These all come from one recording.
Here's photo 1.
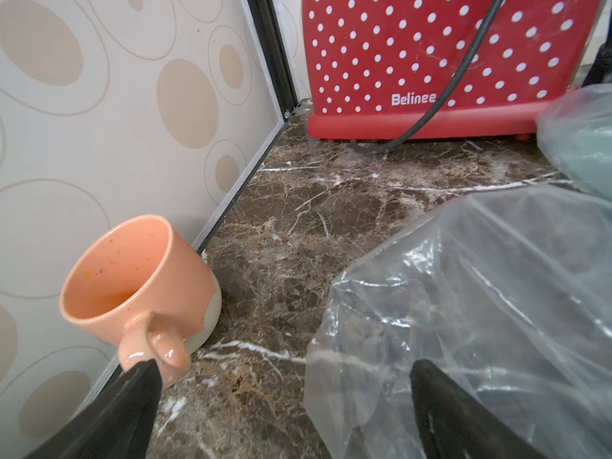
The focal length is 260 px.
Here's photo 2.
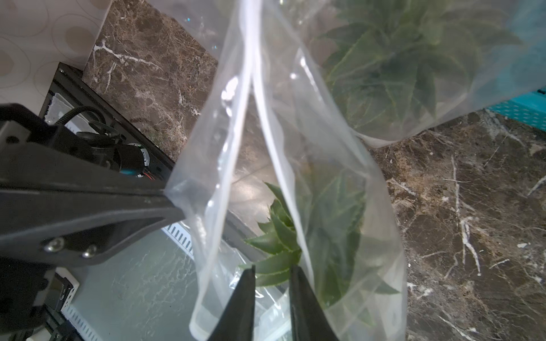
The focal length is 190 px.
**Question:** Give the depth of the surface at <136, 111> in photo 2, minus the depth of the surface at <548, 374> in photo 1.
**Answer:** 10.1 inches

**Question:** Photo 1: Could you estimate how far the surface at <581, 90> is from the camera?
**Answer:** 9.6 inches

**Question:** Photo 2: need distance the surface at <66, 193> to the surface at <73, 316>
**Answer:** 26.5 inches

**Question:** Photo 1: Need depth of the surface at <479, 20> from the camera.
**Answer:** 9.1 inches

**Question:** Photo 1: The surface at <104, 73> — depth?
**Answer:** 9.6 inches

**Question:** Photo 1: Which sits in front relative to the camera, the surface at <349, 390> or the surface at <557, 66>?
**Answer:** The surface at <349, 390>

